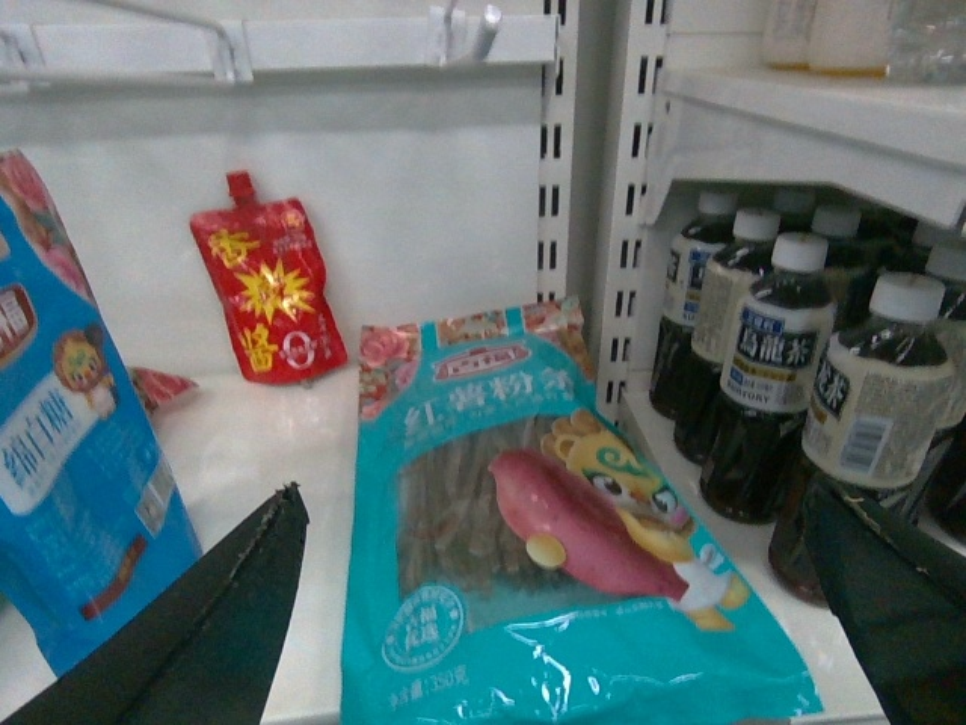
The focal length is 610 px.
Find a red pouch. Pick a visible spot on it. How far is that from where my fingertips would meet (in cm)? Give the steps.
Where the fingertips would meet: at (551, 517), depth ≈ 10.0 cm
Red pouch: at (269, 295), depth ≈ 50.2 cm
Ahead = object depth - fingertip depth = 50.2 - 10.0 = 40.2 cm
Right of the fingertips ≈ -19.9 cm
Down from the fingertips ≈ -9.4 cm
Straight-line distance = sqrt(ahead^2 + right^2 + down^2) = sqrt(40.2^2 + (-19.9)^2 + (-9.4)^2) = 45.8 cm
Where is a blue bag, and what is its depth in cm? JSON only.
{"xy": [68, 470], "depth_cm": 26.6}
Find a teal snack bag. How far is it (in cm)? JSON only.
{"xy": [529, 561], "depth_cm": 30.0}
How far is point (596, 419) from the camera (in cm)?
40.5
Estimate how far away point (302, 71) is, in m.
0.440
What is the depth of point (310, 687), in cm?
28.7
